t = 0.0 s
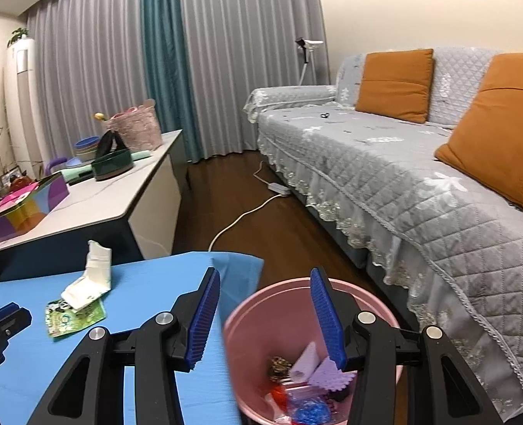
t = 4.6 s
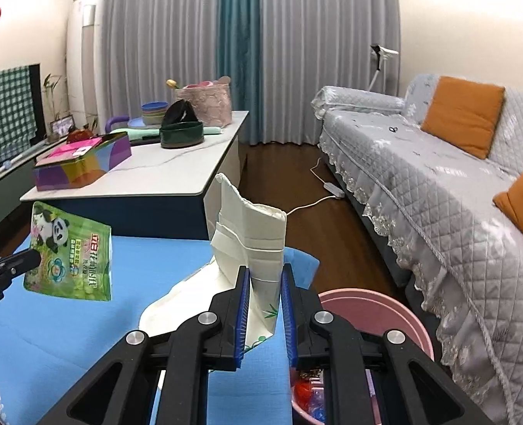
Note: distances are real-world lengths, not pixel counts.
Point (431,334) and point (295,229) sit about 0.69 meters from each other.
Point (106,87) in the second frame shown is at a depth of 1.72 meters.
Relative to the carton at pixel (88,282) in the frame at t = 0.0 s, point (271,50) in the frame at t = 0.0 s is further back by 1.51 meters.
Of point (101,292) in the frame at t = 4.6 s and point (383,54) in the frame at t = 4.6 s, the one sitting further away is point (383,54) in the frame at t = 4.6 s.
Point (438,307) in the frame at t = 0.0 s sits 0.32 meters from the camera.
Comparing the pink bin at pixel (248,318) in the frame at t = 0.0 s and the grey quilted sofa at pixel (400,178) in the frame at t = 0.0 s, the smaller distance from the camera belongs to the pink bin.
